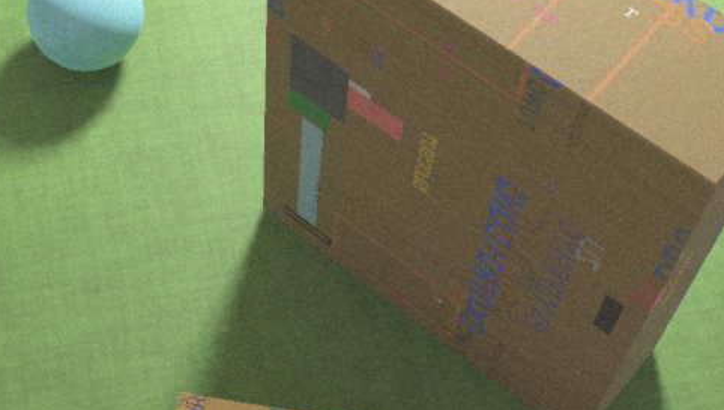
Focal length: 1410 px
farther from lens, the spot at pixel (625,161) or the spot at pixel (299,56):
the spot at pixel (299,56)
farther from lens, the ball located at (84,12) or the box located at (502,116):
the ball
farther from lens, the spot at pixel (646,209) or the spot at pixel (455,287):
the spot at pixel (455,287)
